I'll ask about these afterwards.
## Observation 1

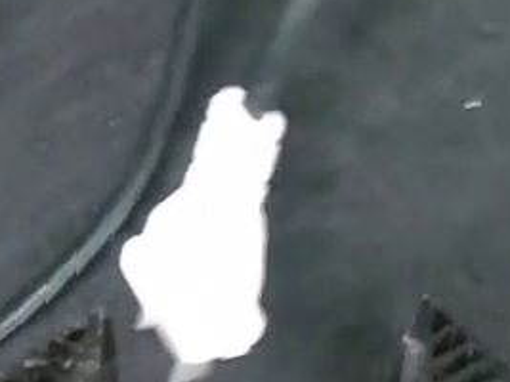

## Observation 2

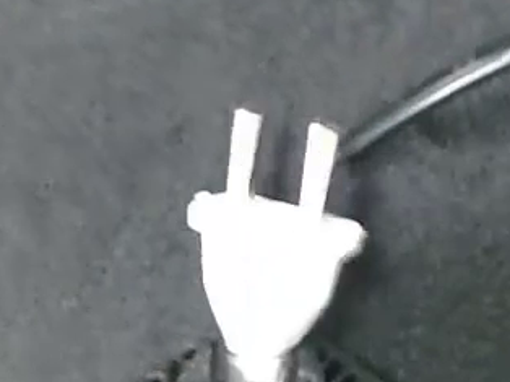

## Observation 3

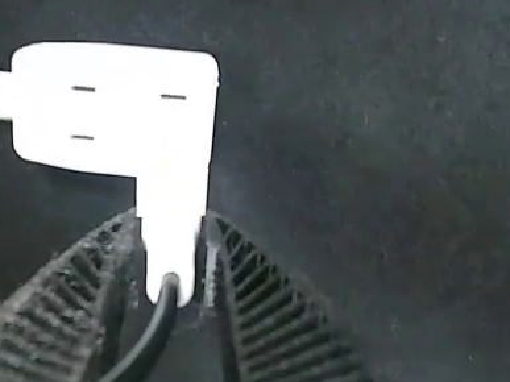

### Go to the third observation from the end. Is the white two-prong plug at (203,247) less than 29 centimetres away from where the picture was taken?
Yes.

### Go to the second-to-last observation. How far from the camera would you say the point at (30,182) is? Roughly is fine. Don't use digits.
Twelve centimetres.

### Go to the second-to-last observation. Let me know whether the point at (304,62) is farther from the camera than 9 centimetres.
Yes.

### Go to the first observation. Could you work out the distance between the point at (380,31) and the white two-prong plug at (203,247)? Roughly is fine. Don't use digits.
Four centimetres.

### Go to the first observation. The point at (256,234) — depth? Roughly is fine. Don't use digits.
Fourteen centimetres.

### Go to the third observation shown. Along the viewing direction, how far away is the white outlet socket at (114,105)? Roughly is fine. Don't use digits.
Twelve centimetres.

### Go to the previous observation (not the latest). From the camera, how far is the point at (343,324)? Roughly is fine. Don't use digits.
Eleven centimetres.

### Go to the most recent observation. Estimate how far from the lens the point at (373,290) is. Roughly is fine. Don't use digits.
Seventeen centimetres.

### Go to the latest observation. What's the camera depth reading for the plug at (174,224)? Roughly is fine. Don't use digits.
Thirteen centimetres.

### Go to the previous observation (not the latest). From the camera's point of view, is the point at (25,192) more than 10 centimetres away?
Yes.

